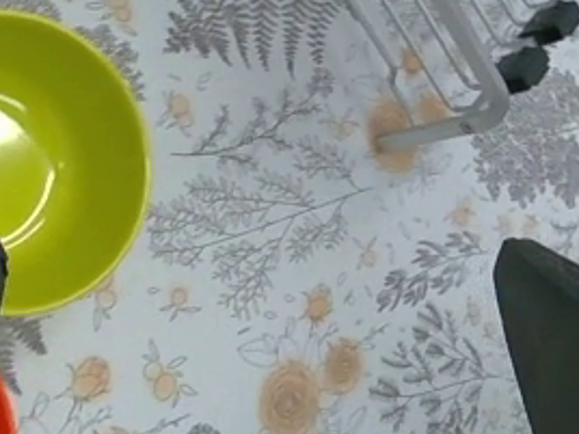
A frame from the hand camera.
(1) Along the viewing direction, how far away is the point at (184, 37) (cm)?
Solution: 42.0
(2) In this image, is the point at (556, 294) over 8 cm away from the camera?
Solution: Yes
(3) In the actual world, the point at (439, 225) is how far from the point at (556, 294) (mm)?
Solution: 414
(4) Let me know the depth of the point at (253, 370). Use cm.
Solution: 43.4
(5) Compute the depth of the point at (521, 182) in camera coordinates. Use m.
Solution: 0.598
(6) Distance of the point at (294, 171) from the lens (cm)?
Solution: 46.1
